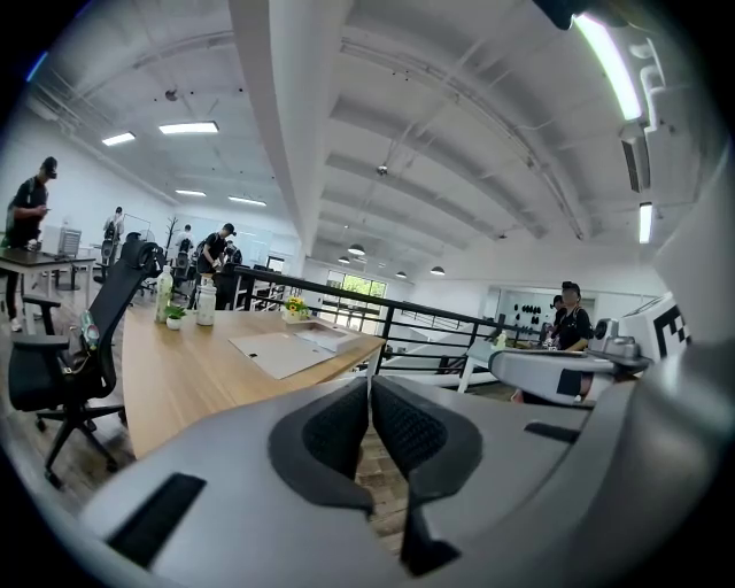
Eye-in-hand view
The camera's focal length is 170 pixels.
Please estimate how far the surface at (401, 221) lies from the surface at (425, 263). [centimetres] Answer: About 217.6 cm apart.
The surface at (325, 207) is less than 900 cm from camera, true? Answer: yes
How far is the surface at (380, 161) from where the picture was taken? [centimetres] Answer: It's about 314.4 cm away.
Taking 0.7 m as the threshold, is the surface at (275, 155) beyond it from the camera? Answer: yes
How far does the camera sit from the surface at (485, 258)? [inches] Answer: It's about 206.6 in away.
